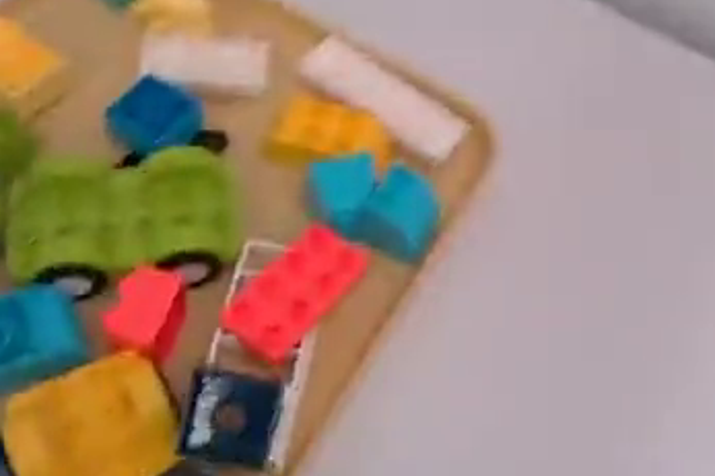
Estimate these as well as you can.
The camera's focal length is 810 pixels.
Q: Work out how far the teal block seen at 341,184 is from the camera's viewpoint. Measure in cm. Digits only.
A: 37.7
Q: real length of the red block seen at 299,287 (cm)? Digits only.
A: 6.3
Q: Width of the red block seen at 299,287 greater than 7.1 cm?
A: no
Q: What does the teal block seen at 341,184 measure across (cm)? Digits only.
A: 3.0
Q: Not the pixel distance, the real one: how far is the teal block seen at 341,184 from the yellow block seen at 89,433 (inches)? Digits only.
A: 5.8
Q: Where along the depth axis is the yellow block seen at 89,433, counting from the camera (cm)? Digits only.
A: 29.8
